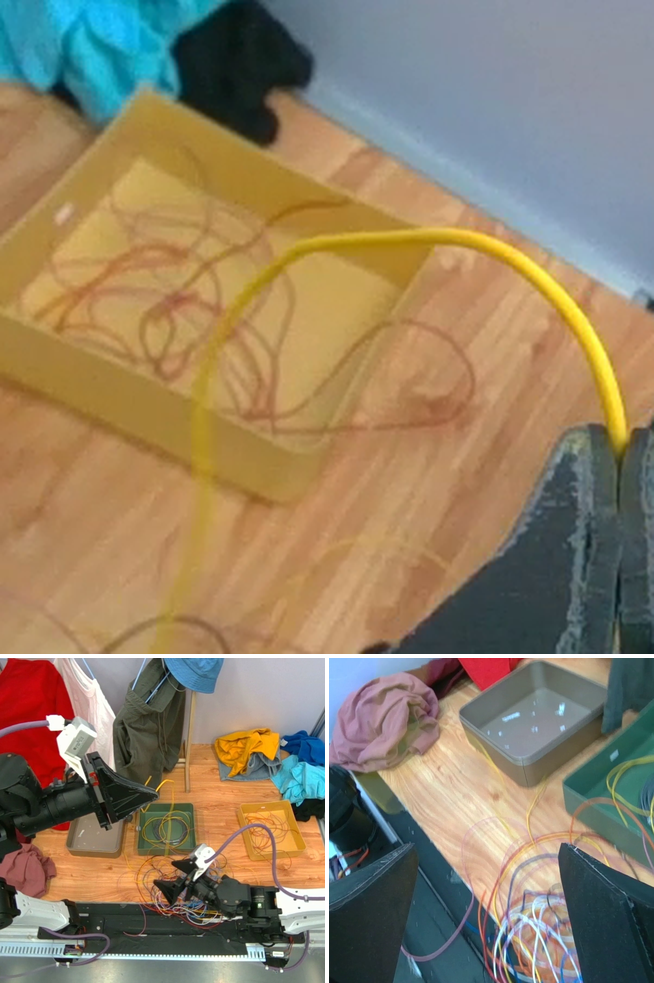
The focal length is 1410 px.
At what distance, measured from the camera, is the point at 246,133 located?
3.081ft

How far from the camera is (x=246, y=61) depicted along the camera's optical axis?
96.2 cm

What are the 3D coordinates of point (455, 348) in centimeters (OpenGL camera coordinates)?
(8.1, -1.3, -87.8)

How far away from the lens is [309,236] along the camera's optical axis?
893 mm

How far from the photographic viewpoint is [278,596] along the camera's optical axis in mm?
758

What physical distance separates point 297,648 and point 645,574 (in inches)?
25.94

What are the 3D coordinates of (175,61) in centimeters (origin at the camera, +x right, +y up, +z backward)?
(-9.4, 17.3, -95.3)

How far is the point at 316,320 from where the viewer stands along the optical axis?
2.847 feet

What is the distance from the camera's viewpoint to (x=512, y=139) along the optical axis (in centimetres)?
98.3

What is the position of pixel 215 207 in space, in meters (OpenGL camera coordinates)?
(-0.064, 0.074, -0.903)

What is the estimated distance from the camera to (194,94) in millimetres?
948

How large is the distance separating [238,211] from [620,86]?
25.7 centimetres

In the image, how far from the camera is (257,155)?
870mm

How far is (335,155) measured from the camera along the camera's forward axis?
95.7 centimetres

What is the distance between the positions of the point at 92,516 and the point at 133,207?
21.0cm
